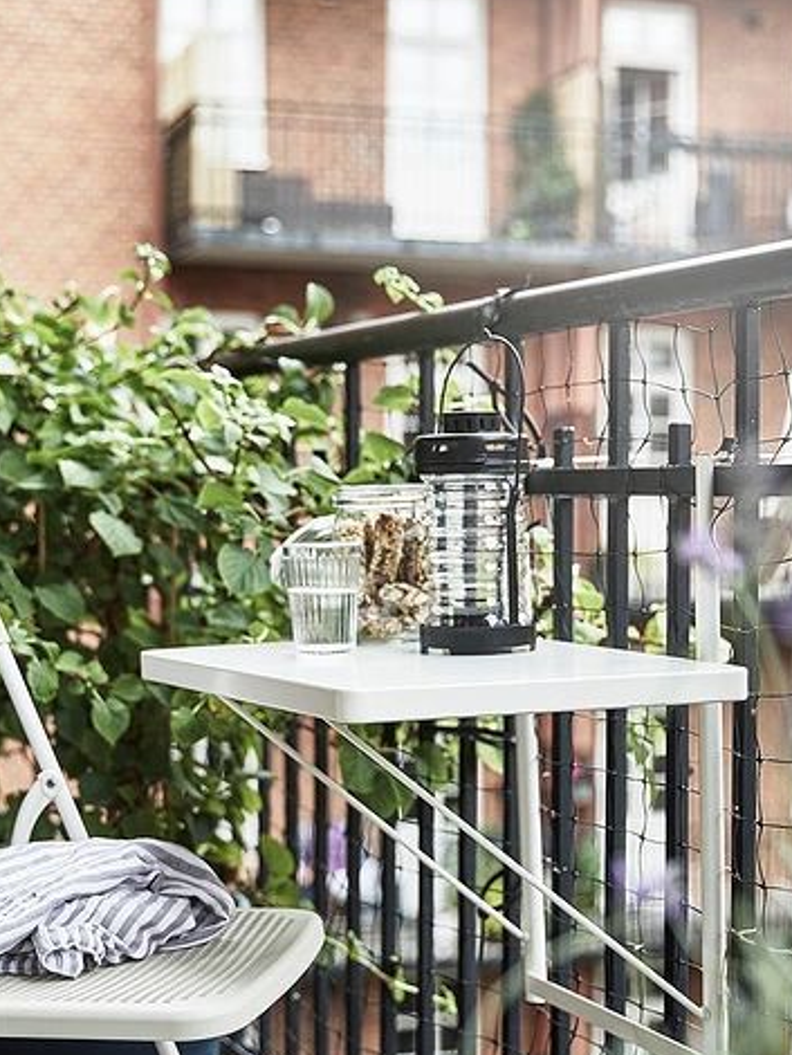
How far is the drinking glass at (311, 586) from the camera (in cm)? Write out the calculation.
Endpoints: (315, 534), (315, 654)
Physical size ≈ 10.9 cm
Size in the image = 654 - 534 = 120 px
Focal length ≈ 2040 px
Depth = focal length · physical size / size in the image = 2040 · 10.9 / 120 = 185.3 cm
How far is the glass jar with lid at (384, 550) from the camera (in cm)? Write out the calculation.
Endpoints: (379, 484), (386, 641)
Physical size ≈ 15.5 cm
Size in the image = √((386 - 379)² + (641 - 484)²) = 157 px
Depth = focal length · physical size / size in the image = 2040 · 15.5 / 157 = 201.4 cm
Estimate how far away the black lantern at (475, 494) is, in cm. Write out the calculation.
Endpoints: (471, 344), (477, 656)
Physical size ≈ 28.4 cm
Size in the image = √((477 - 471)² + (656 - 344)²) = 312 px
Depth = focal length · physical size / size in the image = 2040 · 28.4 / 312 = 185.7 cm
